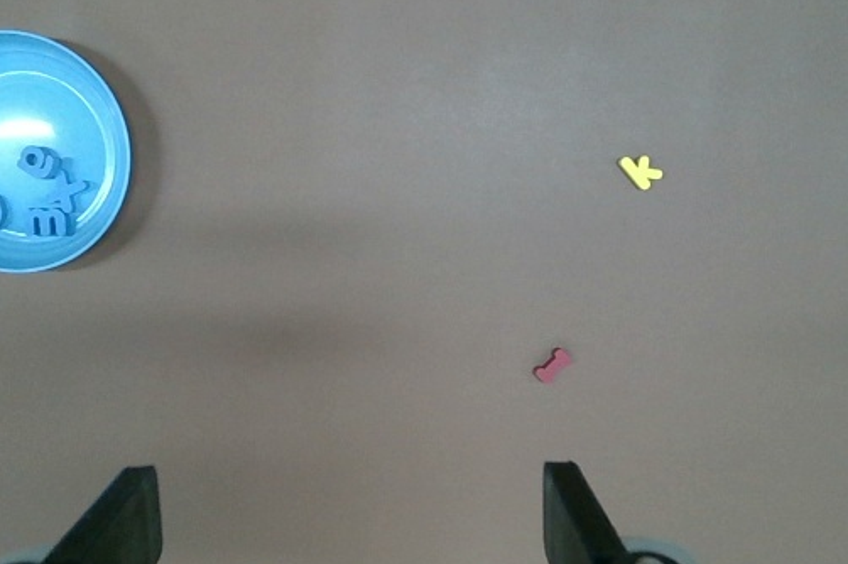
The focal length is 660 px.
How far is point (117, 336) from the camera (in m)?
0.576
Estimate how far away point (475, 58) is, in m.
0.549
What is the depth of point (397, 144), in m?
0.557
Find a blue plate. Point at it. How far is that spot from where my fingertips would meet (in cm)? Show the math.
Where the fingertips would meet: at (352, 473), depth ~ 16.4 cm
Blue plate: at (10, 135), depth ~ 55.3 cm
Ahead = object depth - fingertip depth = 55.3 - 16.4 = 38.9 cm
Right of the fingertips ~ -31.7 cm
Down from the fingertips ~ -14.5 cm
Distance = sqrt(ahead**2 + right**2 + down**2) = sqrt(38.9**2 + (-31.7)**2 + (-14.5)**2) = 52.2 cm
